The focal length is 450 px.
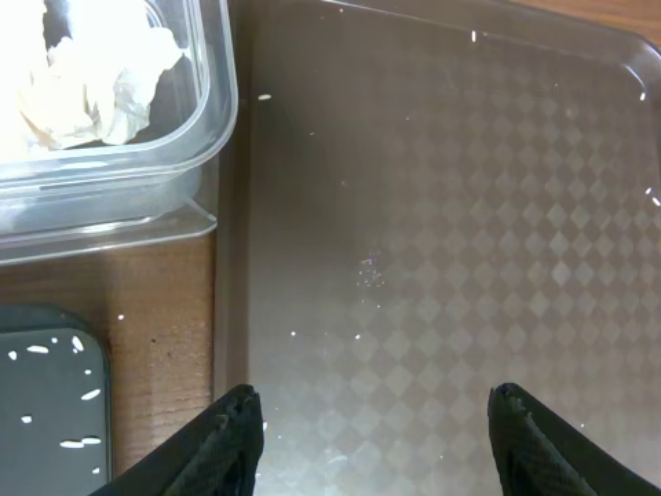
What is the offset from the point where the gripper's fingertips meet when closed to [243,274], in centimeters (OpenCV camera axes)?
(-4.8, -2.1, 11.8)

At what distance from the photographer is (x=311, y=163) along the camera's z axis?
0.750 feet

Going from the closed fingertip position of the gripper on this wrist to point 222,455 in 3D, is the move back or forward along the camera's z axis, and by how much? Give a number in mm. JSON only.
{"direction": "back", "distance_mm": 18}

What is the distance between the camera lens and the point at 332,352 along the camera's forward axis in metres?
0.22

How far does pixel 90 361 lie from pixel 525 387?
0.21 m

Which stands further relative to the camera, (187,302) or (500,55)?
(500,55)

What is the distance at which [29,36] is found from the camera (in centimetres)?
16.1

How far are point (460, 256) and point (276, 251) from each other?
0.329 ft

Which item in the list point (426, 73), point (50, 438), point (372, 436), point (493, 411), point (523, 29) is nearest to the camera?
point (493, 411)

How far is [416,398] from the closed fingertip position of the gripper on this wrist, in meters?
0.14

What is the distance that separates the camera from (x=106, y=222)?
201 mm

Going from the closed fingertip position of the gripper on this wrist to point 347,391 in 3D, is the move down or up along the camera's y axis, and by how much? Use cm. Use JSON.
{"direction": "down", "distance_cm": 3.6}

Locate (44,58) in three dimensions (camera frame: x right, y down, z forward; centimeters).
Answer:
(-9.7, -6.5, 16.1)

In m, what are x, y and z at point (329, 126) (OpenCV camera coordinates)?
(0.000, -0.063, 0.234)

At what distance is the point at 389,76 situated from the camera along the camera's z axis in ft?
0.81

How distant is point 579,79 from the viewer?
28.0cm

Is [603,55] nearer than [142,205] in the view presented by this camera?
No

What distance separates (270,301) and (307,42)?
13.6 cm

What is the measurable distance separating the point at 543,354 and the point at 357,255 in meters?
0.12

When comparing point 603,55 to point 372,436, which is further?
point 603,55

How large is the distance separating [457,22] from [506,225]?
0.12m

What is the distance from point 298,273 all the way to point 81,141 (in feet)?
0.34

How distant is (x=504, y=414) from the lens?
8.0cm

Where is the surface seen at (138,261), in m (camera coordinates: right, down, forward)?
(-0.083, 0.006, 0.204)

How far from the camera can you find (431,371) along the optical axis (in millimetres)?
229

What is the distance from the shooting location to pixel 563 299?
25.4 centimetres

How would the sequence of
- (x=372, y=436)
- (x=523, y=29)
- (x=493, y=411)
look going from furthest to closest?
(x=523, y=29) > (x=372, y=436) > (x=493, y=411)
